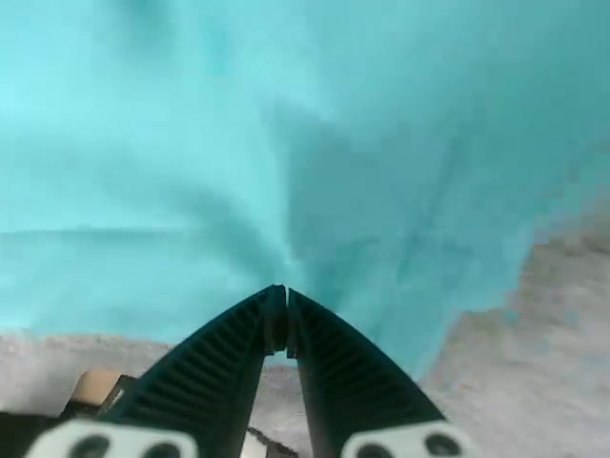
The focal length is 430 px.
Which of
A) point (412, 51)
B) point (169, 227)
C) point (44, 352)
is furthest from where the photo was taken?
point (44, 352)

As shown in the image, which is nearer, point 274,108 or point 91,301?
point 274,108

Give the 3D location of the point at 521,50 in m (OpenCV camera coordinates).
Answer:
(0.046, -0.040, 0.097)

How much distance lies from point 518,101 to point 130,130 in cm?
10.6

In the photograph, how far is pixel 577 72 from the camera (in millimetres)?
97

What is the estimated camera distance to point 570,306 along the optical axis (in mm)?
147

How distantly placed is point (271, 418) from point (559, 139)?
206 mm

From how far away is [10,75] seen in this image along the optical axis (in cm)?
12.7

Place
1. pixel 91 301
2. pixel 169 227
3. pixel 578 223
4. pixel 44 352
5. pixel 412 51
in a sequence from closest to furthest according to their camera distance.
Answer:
1. pixel 412 51
2. pixel 578 223
3. pixel 169 227
4. pixel 91 301
5. pixel 44 352

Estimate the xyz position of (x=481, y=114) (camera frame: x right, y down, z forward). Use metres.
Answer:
(0.042, -0.029, 0.109)

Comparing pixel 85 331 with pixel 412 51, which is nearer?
pixel 412 51

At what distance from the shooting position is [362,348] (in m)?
0.103

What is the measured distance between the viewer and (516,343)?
0.163 meters

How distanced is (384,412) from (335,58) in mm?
82

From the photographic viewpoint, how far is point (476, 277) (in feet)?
0.474

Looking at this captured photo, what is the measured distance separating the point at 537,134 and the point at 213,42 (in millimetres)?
85

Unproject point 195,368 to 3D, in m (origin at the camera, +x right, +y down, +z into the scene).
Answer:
(-0.026, 0.030, 0.094)

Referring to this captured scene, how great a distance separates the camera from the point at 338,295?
0.151m

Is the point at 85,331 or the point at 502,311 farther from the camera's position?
the point at 85,331

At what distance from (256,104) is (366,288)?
71 millimetres

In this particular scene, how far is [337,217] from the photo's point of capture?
0.437ft

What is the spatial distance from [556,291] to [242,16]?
12.8cm

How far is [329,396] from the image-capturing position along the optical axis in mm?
89
